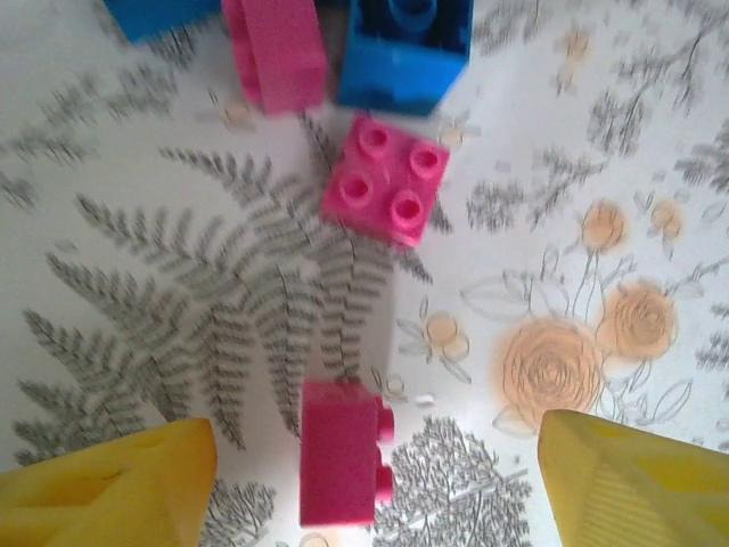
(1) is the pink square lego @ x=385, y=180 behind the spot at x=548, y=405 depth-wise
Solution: no
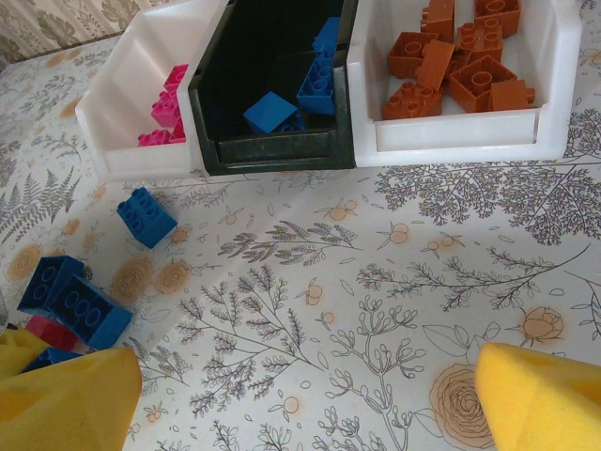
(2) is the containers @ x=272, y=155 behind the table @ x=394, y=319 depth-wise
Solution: yes
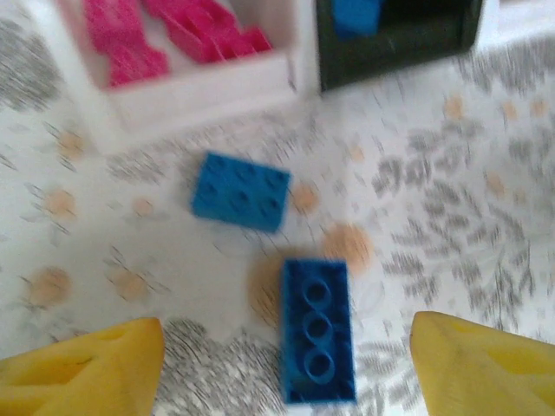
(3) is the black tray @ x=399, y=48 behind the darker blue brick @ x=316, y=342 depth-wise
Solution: yes
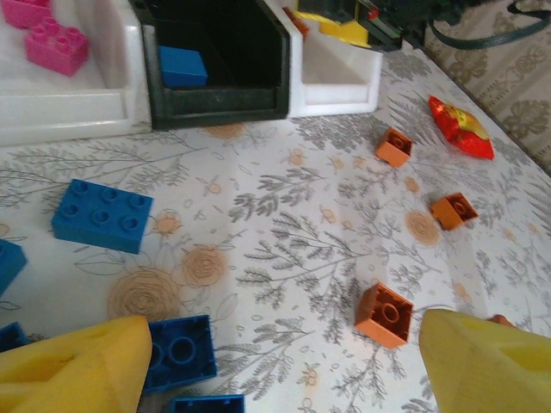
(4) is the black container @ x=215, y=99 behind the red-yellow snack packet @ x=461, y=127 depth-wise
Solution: no
